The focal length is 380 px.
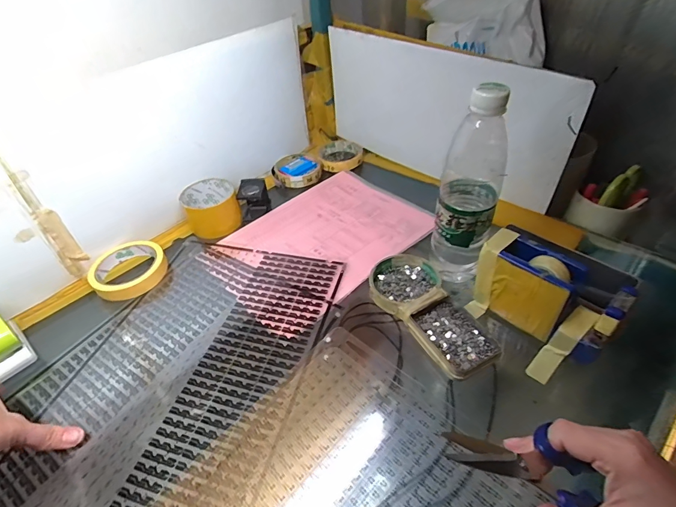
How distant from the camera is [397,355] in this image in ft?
1.885

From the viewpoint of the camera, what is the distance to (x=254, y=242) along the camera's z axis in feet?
1.760

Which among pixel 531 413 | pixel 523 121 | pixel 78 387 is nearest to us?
pixel 78 387

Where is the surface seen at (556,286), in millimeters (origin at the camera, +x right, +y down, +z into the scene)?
(202, 31, 355)

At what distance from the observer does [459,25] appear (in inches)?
20.68

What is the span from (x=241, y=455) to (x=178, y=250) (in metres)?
0.305

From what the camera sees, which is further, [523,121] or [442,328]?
[523,121]

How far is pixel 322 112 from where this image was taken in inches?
27.60

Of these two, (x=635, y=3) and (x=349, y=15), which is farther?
(x=349, y=15)

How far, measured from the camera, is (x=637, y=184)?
51.2 cm

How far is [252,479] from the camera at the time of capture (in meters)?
0.315

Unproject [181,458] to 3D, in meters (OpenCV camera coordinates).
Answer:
(-0.138, 0.179, 0.329)

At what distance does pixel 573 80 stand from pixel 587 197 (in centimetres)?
17.1

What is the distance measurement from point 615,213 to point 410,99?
0.312 metres

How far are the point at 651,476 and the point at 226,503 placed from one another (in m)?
0.305

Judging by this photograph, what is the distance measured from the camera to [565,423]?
282 millimetres

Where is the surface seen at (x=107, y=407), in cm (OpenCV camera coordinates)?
(-22.6, 15.1, 36.6)

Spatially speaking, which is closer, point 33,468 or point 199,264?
point 33,468

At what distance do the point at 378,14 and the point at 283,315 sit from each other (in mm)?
609

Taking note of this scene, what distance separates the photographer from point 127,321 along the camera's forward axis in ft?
1.453

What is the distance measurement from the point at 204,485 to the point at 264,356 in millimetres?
125

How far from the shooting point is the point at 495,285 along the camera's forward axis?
1.322 feet

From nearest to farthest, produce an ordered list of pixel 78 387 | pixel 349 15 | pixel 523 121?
pixel 78 387
pixel 523 121
pixel 349 15
